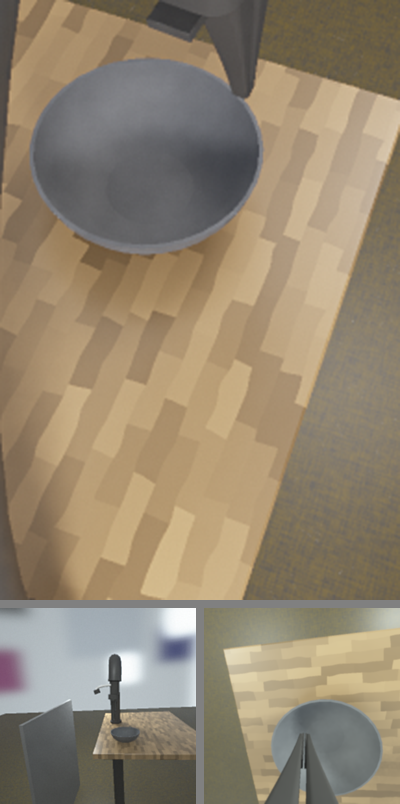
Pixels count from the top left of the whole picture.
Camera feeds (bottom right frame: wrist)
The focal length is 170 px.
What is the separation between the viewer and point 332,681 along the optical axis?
273 mm

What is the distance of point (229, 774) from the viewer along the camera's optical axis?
1.473 meters

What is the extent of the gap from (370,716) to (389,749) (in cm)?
7.3

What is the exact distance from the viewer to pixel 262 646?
273mm

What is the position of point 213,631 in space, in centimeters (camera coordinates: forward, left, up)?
(111.7, 58.1, 48.9)

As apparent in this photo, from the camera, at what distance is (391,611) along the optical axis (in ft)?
3.078

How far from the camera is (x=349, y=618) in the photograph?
0.978 m

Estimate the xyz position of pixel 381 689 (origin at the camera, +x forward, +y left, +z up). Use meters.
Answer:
(0.266, -0.127, 0.025)

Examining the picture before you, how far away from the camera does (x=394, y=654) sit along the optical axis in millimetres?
248

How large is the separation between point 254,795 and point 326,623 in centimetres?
149.2

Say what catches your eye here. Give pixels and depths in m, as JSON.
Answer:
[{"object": "bowl", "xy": [333, 742], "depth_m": 0.302}]

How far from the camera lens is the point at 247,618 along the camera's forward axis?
41.77 inches

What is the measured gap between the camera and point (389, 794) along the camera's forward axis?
323mm

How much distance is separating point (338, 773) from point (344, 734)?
0.072m
